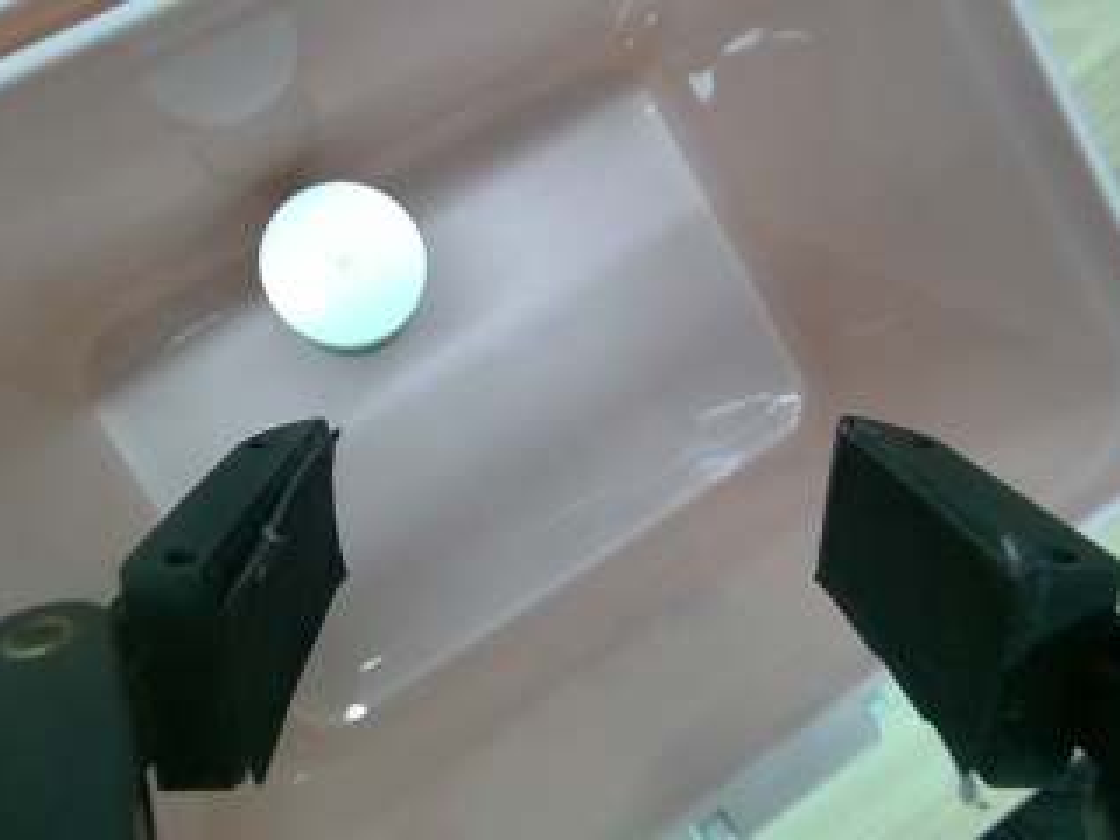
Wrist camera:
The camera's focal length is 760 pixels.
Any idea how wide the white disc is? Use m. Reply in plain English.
Approximately 0.039m.
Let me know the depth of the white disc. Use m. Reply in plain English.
About 0.181m.
